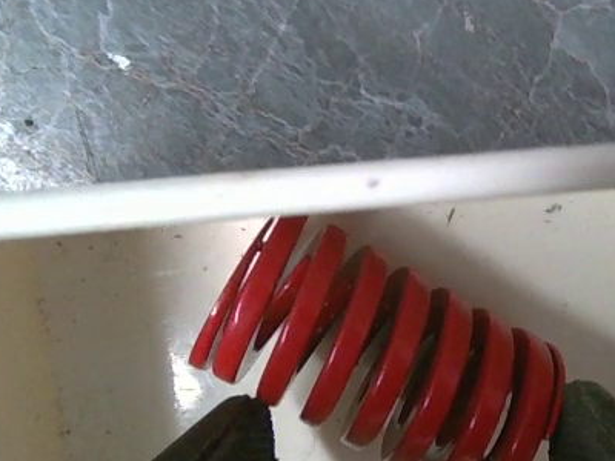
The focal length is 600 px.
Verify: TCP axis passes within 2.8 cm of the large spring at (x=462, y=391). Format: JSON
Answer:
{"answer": true}
